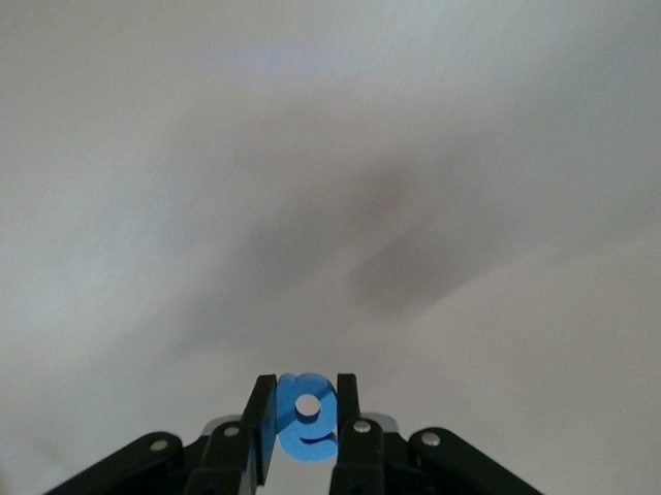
Hey, which is nearer the camera, the spot at pixel x=30, y=233 or the spot at pixel x=544, y=114? Answer in a sentence.

Checking the spot at pixel x=30, y=233 against the spot at pixel x=544, y=114, the one with less depth is the spot at pixel x=544, y=114.

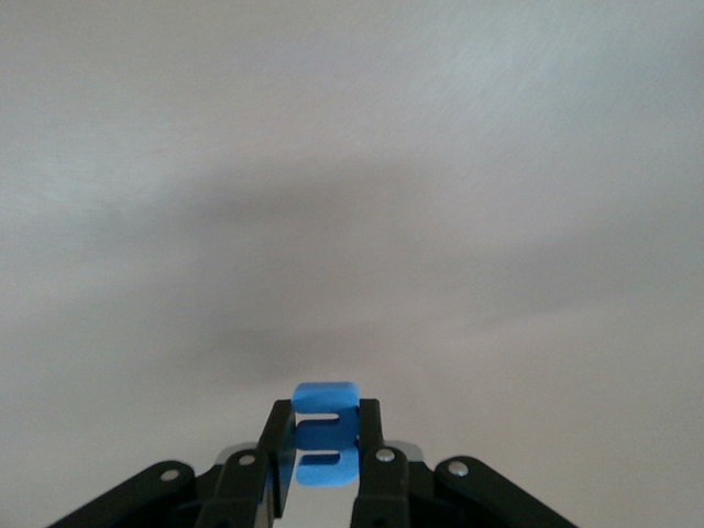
Hey, which is nearer the camera, the blue letter at x=326, y=436 or the spot at pixel x=348, y=76? Answer in a sentence.

Checking the blue letter at x=326, y=436 against the spot at pixel x=348, y=76, the one with less depth is the blue letter at x=326, y=436.

